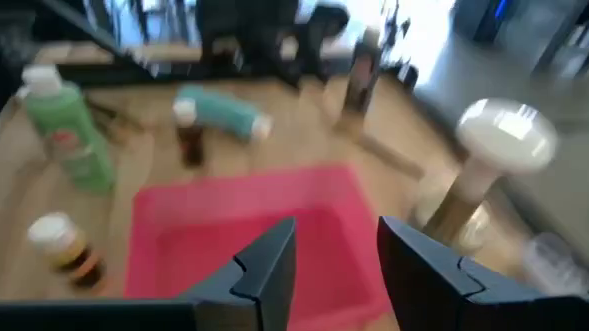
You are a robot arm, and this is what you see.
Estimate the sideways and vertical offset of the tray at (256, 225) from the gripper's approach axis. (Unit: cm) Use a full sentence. The gripper should go 8.4 centimetres left and 14.8 centimetres down.
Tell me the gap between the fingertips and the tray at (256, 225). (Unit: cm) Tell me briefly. Distance from the fingertips to the tray at (256, 225): 32.3 centimetres.
